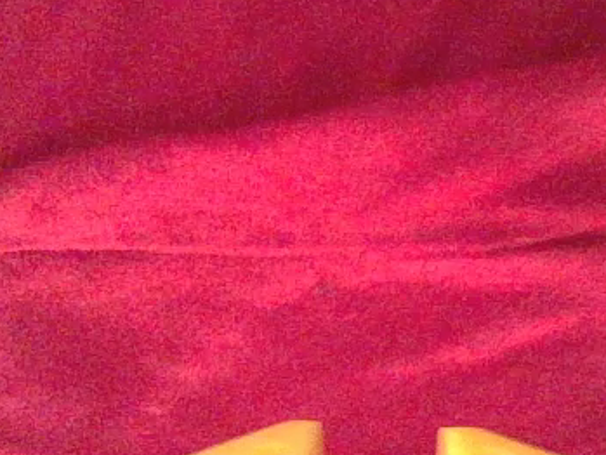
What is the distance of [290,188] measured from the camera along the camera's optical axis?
0.441ft

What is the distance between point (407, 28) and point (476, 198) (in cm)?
3.3

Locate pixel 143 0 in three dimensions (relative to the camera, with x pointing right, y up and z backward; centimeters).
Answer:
(-3.1, 4.4, -13.4)

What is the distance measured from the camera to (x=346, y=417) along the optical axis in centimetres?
14.4

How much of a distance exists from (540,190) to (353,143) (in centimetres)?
3.5

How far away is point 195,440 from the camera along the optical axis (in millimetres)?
158

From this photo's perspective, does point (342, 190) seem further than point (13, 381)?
No

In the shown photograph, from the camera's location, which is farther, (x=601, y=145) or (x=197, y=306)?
(x=197, y=306)

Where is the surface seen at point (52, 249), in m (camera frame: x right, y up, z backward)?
(-0.056, -0.005, -0.161)

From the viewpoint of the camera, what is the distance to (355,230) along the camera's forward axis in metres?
0.13

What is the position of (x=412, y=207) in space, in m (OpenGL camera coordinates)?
(0.021, 0.004, -0.127)

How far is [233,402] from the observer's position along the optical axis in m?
0.15

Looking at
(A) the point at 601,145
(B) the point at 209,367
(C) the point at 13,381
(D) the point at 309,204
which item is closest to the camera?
(A) the point at 601,145

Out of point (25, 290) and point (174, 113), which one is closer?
point (174, 113)

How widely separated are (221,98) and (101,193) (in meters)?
0.04

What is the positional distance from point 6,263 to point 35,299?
11 mm

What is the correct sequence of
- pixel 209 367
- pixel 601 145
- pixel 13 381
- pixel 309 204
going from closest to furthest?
pixel 601 145 < pixel 309 204 < pixel 209 367 < pixel 13 381

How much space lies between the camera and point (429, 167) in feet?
0.40

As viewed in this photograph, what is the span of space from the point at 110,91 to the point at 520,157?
83 millimetres

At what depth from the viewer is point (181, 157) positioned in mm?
141

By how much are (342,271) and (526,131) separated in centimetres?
4.5

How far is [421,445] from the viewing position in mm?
138

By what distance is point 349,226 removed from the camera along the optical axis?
0.13 metres
